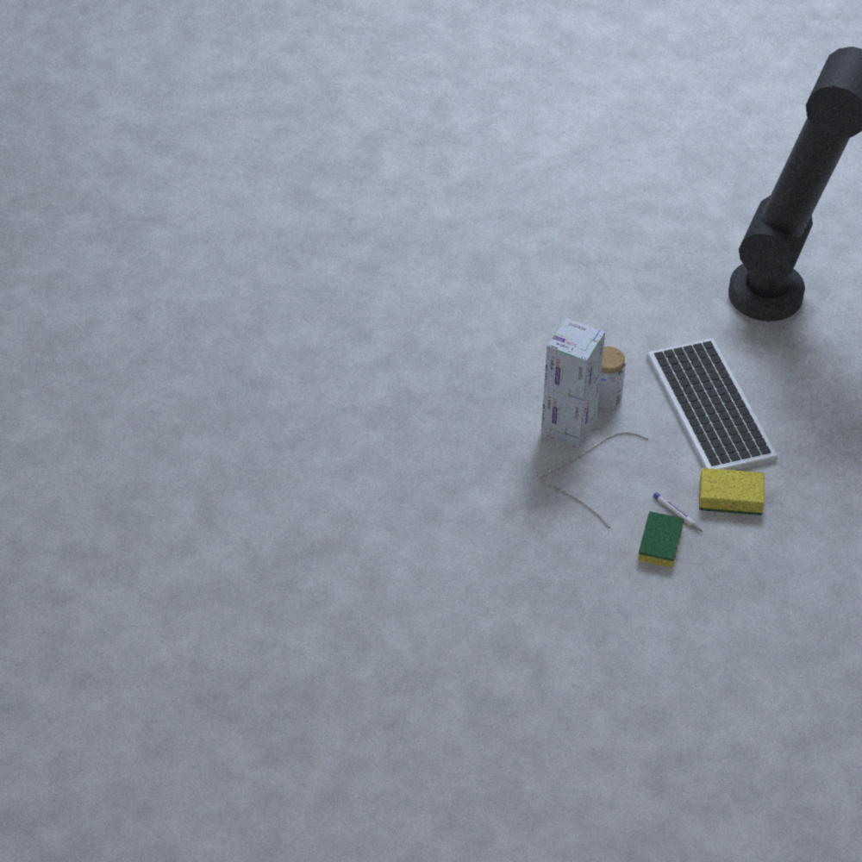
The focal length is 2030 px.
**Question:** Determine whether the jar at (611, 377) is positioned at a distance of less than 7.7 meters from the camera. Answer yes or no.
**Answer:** Yes.

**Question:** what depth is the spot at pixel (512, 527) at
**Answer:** Around 3.44 meters.

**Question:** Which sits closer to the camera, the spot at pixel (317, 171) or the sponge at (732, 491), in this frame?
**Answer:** The sponge at (732, 491).

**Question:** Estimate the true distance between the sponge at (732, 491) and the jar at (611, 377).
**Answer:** Around 0.30 meters.

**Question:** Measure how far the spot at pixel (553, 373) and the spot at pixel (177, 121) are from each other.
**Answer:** Around 1.14 meters.

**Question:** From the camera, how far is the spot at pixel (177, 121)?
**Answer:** Around 4.15 meters.

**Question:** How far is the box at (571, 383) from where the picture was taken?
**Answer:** Around 3.45 meters.

